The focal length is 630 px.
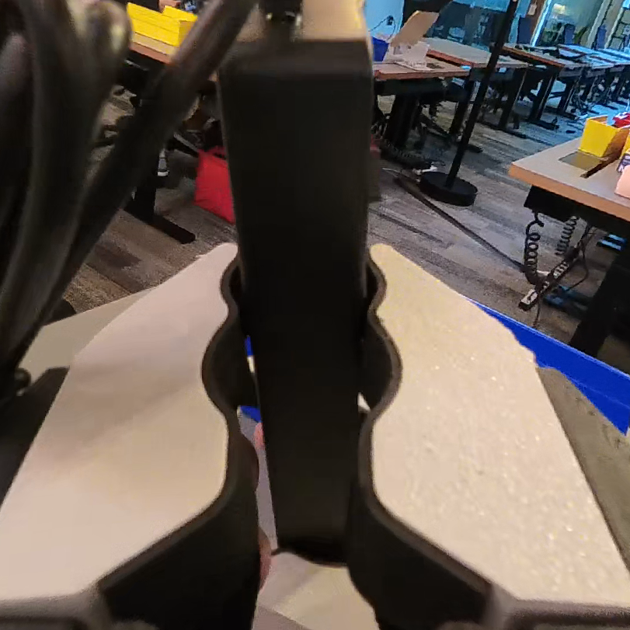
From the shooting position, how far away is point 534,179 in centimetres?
168.6

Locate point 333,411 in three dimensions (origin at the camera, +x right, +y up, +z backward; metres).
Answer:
(0.003, -0.019, -0.123)

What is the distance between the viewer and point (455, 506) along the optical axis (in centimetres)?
7.2

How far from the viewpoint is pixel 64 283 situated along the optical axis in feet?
0.265

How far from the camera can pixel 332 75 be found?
0.081 metres

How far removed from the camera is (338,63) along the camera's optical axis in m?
0.081

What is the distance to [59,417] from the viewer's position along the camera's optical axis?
0.083 metres

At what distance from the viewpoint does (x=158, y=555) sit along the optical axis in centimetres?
6.7

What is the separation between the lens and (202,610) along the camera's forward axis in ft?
0.246

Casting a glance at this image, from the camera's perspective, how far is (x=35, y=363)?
54.6cm
